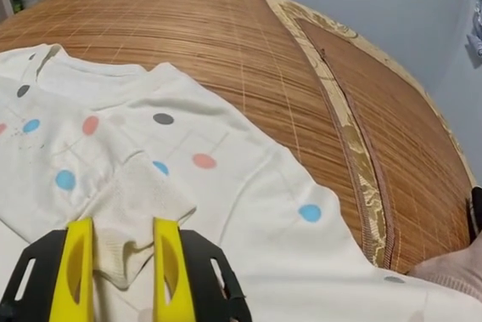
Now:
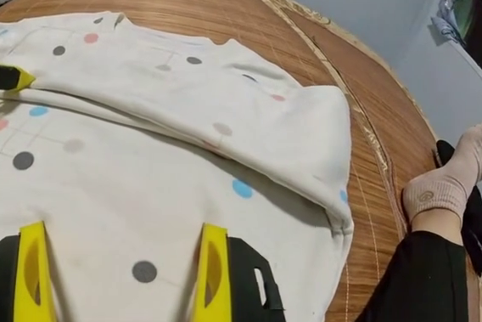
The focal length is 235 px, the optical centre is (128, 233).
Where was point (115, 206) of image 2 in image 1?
out of view
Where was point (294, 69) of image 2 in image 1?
[262, 93]
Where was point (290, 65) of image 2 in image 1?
[259, 88]
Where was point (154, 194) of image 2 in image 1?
out of view
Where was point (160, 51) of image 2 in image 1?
[52, 96]
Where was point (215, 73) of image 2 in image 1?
[95, 121]
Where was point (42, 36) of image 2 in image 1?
out of view
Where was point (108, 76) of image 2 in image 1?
out of view
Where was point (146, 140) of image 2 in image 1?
out of view
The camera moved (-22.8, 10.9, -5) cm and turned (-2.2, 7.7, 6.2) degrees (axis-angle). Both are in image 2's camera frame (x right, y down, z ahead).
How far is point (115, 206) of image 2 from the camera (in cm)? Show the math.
Match in image 1: out of view, so can't triangulate
Depth ≈ 23.3 cm
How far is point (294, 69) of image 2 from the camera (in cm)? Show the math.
Match in image 1: (262, 93)
Lens distortion: too large to triangulate
Depth ≈ 38.6 cm
